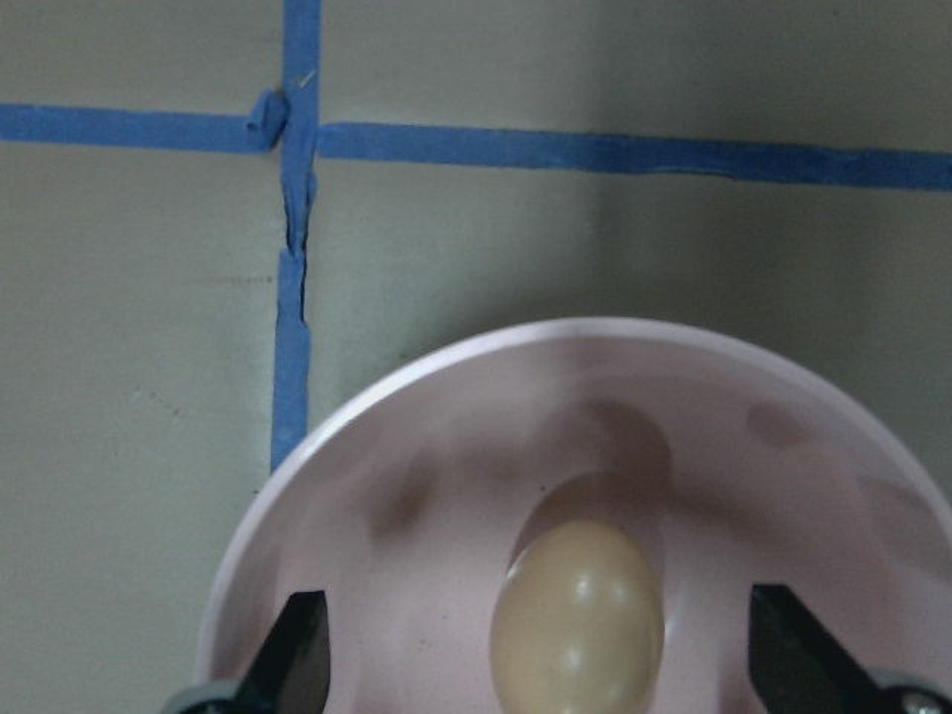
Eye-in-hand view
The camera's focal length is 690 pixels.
Input: Say the pink bowl seen at column 748, row 475 is blown leftward. Does it drift toward the middle or the edge of the image?
Output: the middle
Input: If the camera pans left, does the pink bowl seen at column 748, row 475 leave the frame later or earlier than whatever is at the centre right now?
Output: earlier
